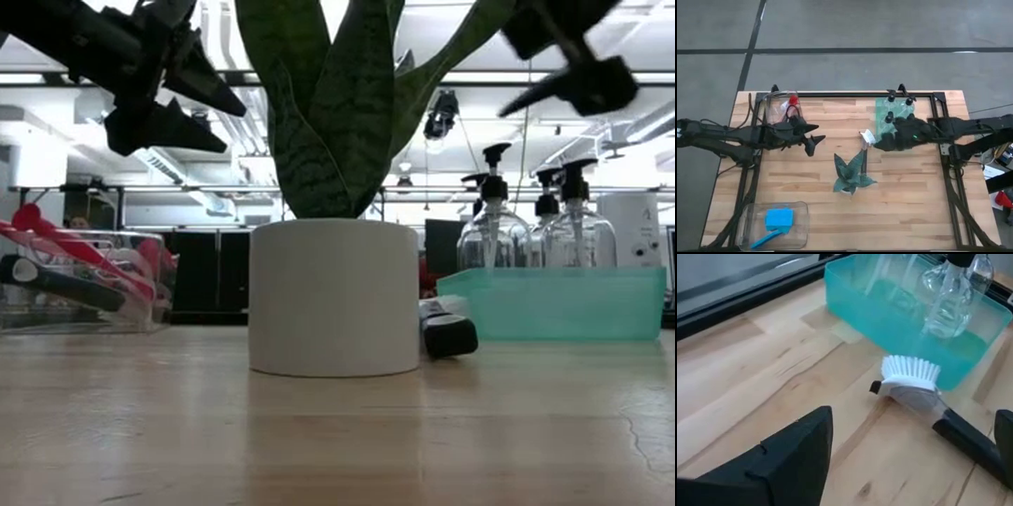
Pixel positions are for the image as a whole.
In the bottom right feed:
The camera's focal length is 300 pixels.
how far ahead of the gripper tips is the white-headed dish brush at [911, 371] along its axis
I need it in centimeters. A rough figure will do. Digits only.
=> 26
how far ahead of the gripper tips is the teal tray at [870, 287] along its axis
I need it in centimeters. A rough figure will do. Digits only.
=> 36
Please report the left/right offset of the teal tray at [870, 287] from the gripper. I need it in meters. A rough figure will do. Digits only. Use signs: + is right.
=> -0.04
